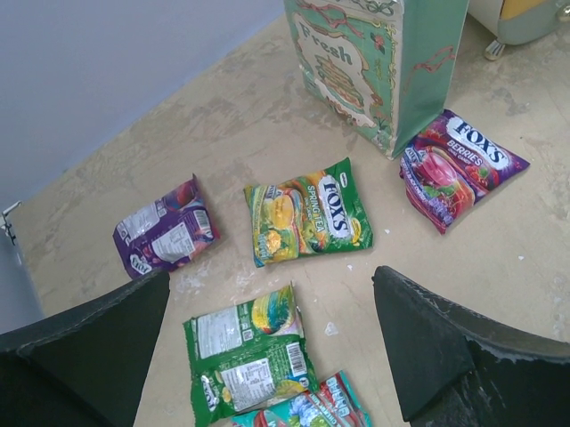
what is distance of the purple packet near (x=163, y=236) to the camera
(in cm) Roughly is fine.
51 centimeters
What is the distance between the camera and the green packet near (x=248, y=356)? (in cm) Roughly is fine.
42 centimeters
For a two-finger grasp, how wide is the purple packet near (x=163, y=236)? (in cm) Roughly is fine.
15 centimeters
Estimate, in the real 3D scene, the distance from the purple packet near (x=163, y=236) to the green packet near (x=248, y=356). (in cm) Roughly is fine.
22 centimeters
